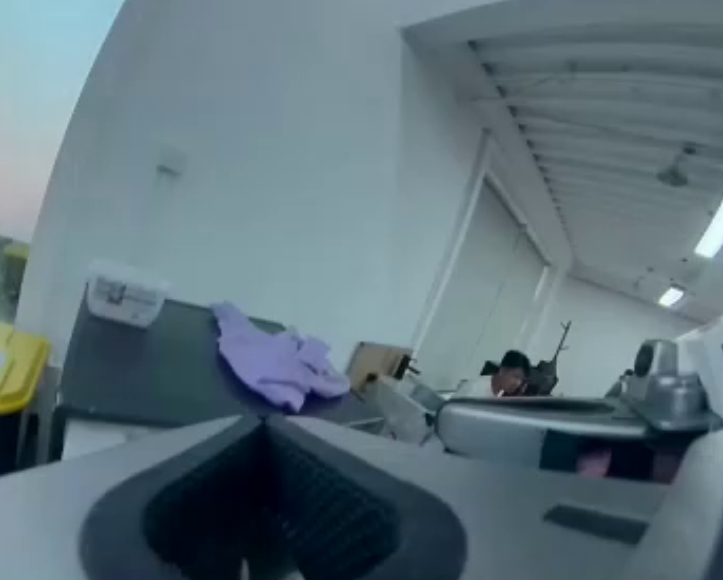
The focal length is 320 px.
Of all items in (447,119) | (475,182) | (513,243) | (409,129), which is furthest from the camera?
(513,243)

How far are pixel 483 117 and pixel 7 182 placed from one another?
2.88 m

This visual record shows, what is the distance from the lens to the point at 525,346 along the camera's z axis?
17.519 feet

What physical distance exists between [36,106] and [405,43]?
1.80 metres

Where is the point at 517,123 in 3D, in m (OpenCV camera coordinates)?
(1.365, -1.320, 2.489)

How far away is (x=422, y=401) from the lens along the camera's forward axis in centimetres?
225.6

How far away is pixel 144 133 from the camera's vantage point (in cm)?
79.0

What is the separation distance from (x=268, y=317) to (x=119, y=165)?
898mm

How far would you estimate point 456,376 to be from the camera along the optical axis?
3.83m

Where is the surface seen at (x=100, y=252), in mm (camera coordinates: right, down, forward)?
(-846, -116, 802)

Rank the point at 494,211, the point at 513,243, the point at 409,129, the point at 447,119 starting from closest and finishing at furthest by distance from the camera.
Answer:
the point at 409,129
the point at 447,119
the point at 494,211
the point at 513,243

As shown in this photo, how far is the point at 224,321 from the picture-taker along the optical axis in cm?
71.8

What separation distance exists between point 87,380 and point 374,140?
1.57 meters

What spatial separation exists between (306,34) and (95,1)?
89.8 cm

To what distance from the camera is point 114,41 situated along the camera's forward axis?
60.7 centimetres

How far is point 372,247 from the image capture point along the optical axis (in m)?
1.76

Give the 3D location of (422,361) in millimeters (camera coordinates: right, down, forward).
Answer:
(565, 648, 2996)

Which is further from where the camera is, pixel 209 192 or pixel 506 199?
pixel 506 199

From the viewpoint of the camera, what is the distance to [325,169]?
1.37 m

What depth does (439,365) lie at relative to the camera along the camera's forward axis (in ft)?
10.96

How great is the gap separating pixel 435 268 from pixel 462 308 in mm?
1064

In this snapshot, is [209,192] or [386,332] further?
[386,332]

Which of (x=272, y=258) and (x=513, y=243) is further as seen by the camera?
(x=513, y=243)
